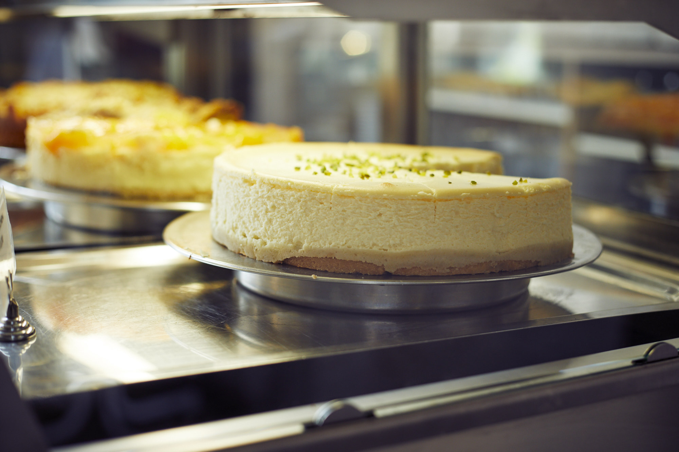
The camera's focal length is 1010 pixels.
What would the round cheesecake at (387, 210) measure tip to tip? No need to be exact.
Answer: around 0.25 meters
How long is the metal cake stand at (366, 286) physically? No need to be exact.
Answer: around 0.30 meters
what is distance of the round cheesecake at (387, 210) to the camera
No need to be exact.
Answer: around 0.69 meters
